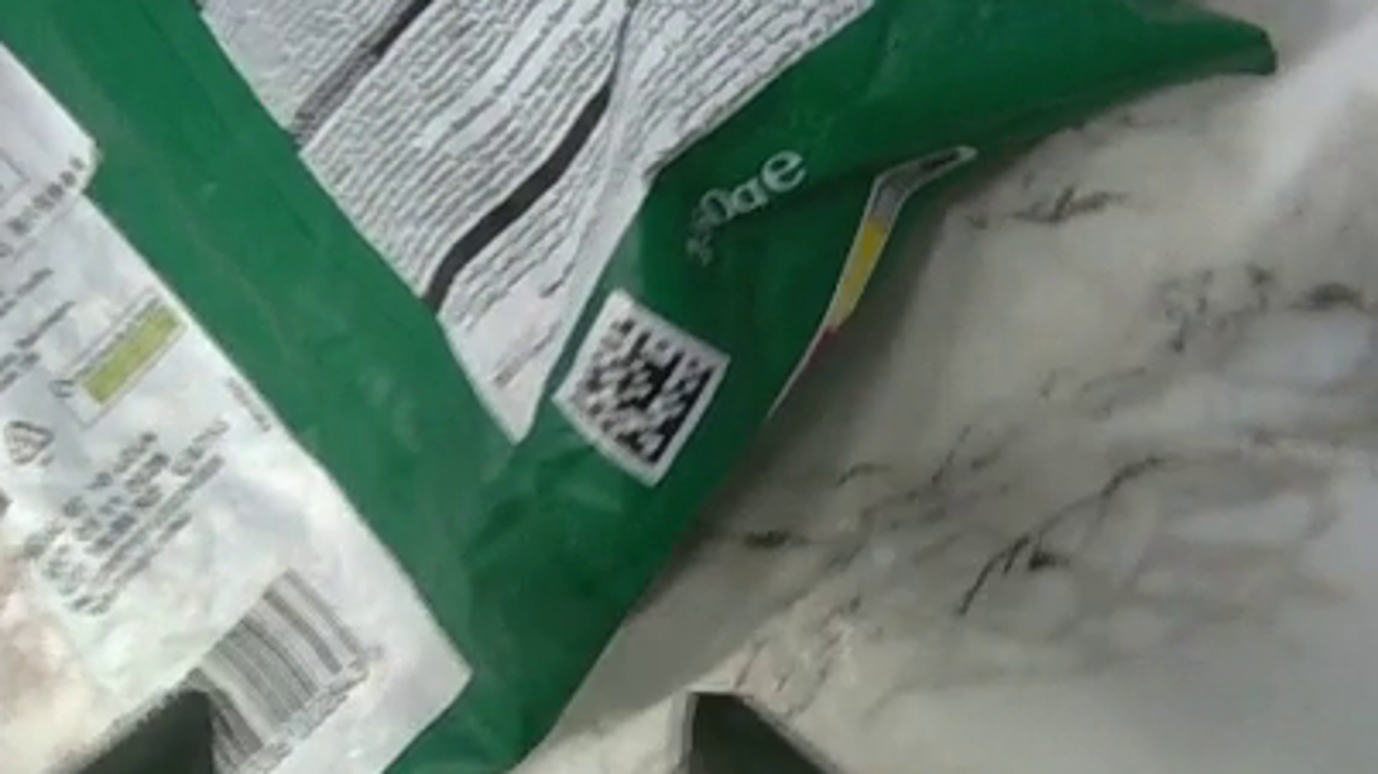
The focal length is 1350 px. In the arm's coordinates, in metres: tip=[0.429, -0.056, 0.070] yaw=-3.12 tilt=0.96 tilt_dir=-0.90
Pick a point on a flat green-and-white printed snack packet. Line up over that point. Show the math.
Flat green-and-white printed snack packet: pixel (337, 135)
Where the gripper would land: (580, 674)
Error right in the image ≈ -0.034 m
Error up in the image ≈ 0.067 m
Image right, in the arm's axes = (cos(yaw), sin(yaw)) = (cos(-3.12), sin(-3.12)) = (-1.000, -0.022)
Image up, in the arm's axes = (-sin(yaw), cos(yaw)) = (0.022, -1.000)
Move = error right · image right + error up · image up = -0.034 · (-1.000, -0.022) + 0.067 · (0.022, -1.000) = (0.035, -0.066) m
Target = tip + move = (0.429, -0.056) + (0.035, -0.066) = (0.464, -0.122) m
Distance to move = √(0.035² + (-0.066)²) = 0.075 m
Lined up before moving (within 0.02 m)? 0.075 ≥ 0.02, so no
